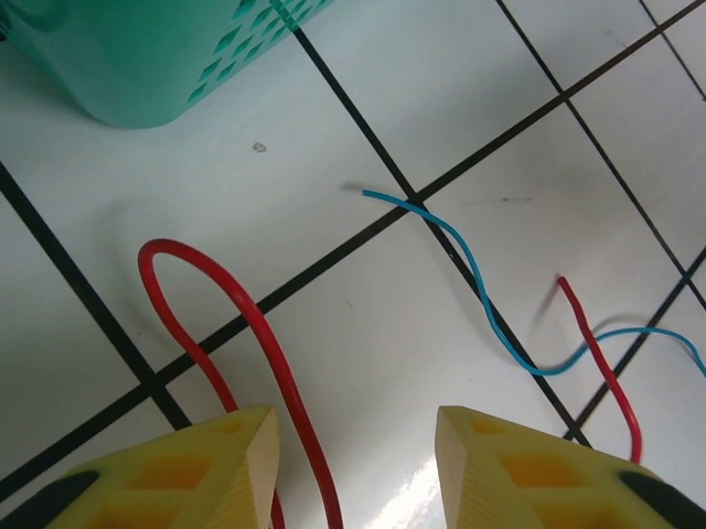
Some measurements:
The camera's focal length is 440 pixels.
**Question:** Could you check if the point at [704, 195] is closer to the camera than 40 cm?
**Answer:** Yep.

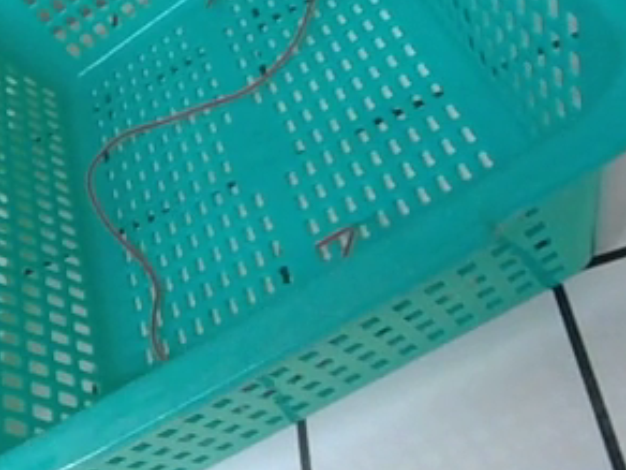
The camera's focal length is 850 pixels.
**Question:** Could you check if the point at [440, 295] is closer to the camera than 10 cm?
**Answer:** Nope.

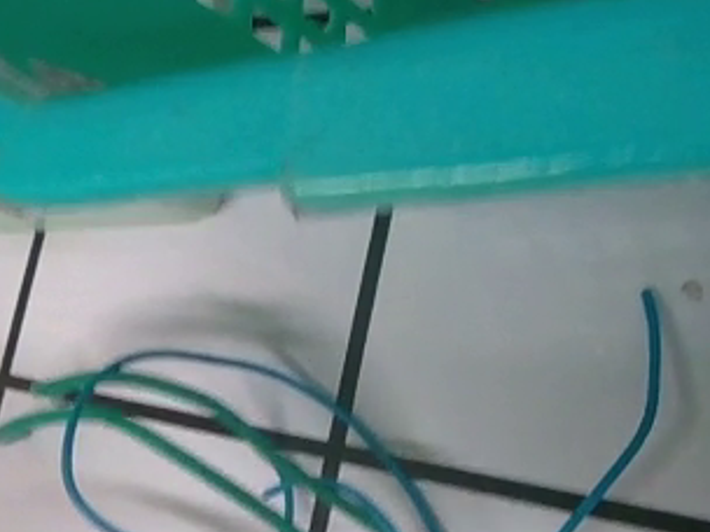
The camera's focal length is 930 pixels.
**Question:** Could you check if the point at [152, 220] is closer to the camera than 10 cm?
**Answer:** Nope.

